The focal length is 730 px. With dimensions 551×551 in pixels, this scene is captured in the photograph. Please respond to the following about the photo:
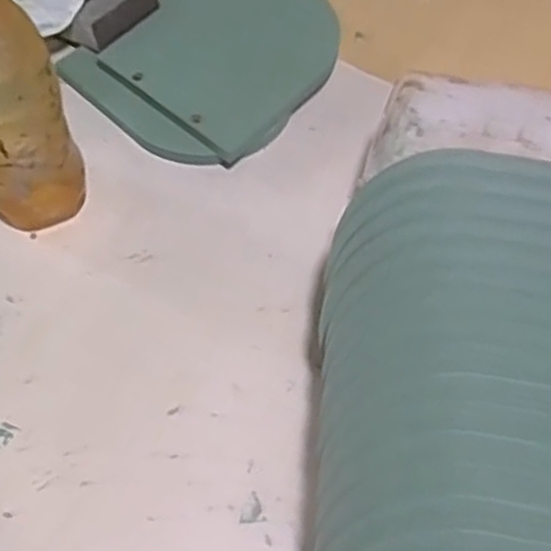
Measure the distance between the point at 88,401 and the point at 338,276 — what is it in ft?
0.609

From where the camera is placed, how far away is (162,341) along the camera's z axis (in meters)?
0.498

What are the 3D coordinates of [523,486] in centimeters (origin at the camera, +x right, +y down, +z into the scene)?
(11.5, 9.8, 32.8)

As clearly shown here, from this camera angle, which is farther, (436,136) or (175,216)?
(175,216)

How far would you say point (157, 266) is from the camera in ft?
1.746

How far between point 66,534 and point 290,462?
145 millimetres

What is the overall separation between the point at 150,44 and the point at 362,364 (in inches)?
14.31

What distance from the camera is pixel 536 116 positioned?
46.6 centimetres

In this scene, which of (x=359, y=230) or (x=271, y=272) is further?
(x=271, y=272)

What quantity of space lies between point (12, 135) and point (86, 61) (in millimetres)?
179

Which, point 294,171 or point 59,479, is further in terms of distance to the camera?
point 294,171

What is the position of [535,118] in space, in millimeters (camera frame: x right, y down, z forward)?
(160, -94, 465)

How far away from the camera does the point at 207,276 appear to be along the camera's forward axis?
52.8cm

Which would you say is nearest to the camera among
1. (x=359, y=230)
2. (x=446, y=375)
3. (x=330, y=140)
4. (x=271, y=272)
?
(x=446, y=375)

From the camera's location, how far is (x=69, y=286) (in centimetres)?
52.2

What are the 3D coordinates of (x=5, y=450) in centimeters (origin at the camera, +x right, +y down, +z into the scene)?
(-17.4, 11.3, 45.5)

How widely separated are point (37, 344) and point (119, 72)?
236 mm

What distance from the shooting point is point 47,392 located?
0.477 metres

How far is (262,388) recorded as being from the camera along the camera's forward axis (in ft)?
1.576

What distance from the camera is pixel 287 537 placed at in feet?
1.401

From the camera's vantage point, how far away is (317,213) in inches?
21.93

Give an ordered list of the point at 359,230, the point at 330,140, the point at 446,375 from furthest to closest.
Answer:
1. the point at 330,140
2. the point at 359,230
3. the point at 446,375

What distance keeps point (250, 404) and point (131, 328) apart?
10.0 centimetres
